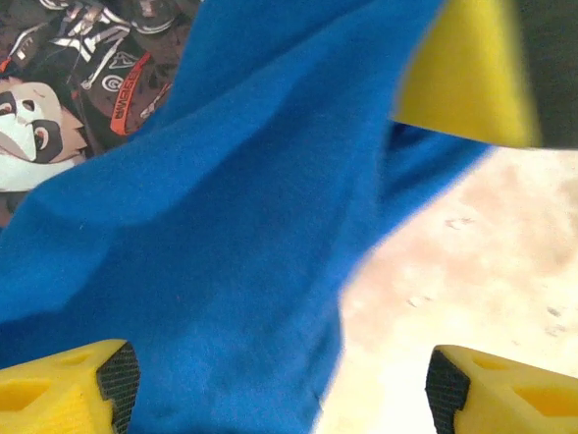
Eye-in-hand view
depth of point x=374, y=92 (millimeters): 100
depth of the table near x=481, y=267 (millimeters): 216
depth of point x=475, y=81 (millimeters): 75
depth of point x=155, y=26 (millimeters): 219
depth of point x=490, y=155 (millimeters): 237
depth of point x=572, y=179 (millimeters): 240
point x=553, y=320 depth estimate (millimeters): 213
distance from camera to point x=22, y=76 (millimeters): 207
